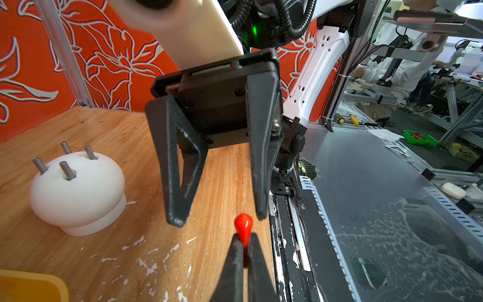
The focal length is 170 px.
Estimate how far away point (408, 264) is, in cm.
31.3
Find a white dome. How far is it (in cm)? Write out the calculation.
Location: (76, 191)
Endpoints: (74, 236), (82, 151)
Size in the image = sqrt((82 - 74)**2 + (236 - 151)**2) = 85 px
Real size ~ 13.6 cm
Distance = focal length * real size / size in the image = 170 * 13.6 / 85 = 27.2 cm
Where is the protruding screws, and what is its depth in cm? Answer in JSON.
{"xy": [67, 170], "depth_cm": 24.8}
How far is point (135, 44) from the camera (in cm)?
61.8
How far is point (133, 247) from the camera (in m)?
0.289
